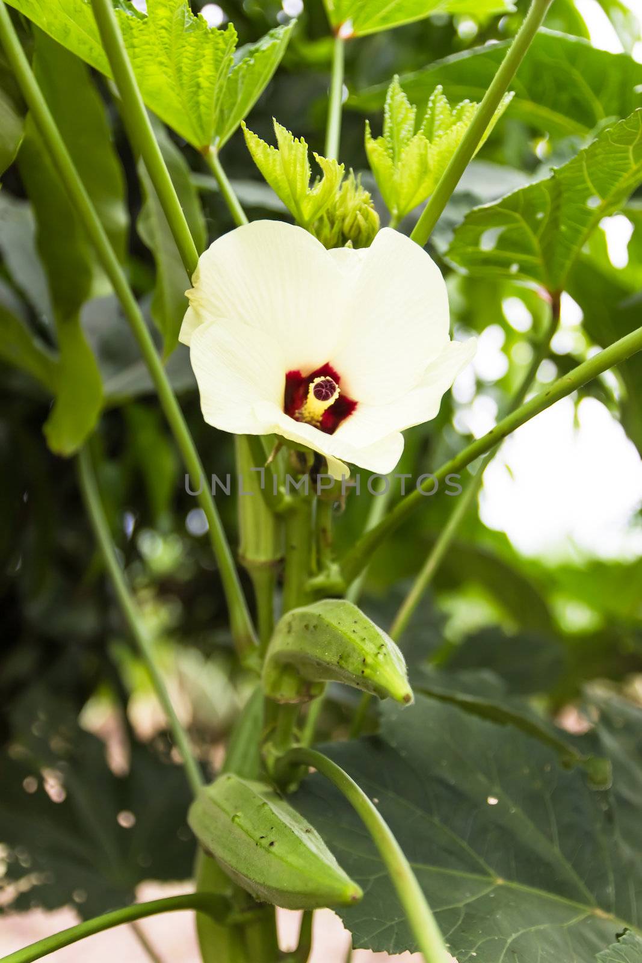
the green seed pod near (269, 845) or the plant branch near (132, 614) farther away: The plant branch.
depth excess of the green leaf near (67, 226) over the white flower near (322, 342): 12.3 cm.
camera proximity the point at (393, 176) vs the point at (265, 344): The point at (265, 344).
estimated depth of the point at (319, 360): 30.9 cm.
the plant branch near (132, 614) to the green leaf near (67, 226) straight line: 15.1 cm.
the point at (74, 274) observed depth: 43.8 cm.
